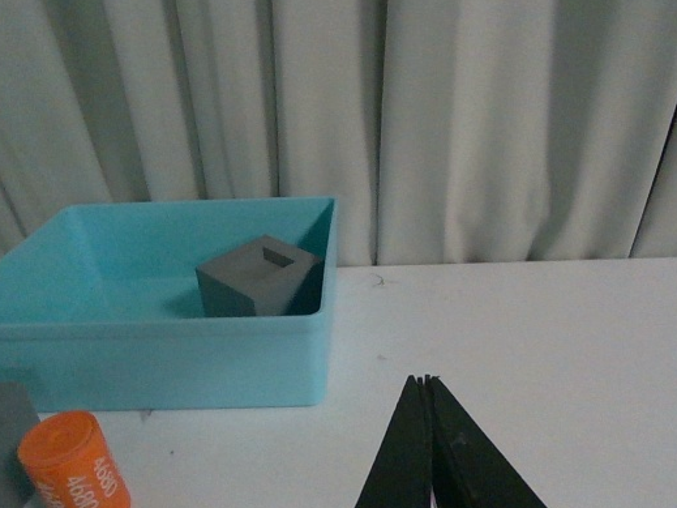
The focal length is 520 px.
Looking at this photo, what's the depth of the orange cylinder at pixel column 72, row 478 in cm? Digits only. Answer: 32.2
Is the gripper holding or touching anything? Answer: The gripper's fingers look closed with only a sliver of pink between them, so I can't tell whether it's holding anything.
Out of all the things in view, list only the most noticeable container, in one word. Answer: Bin
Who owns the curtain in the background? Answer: I can't tell from the photo who owns the curtain.
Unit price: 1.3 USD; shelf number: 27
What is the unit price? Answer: The unit price is 1.3 USD.
What depth would a depth sensor at the camera report for pixel column 247, row 18 in cm? Digits only. Answer: 50.6
From this vantage point, how far off is pixel column 534, row 204 in cm? Digits only. Answer: 62.0
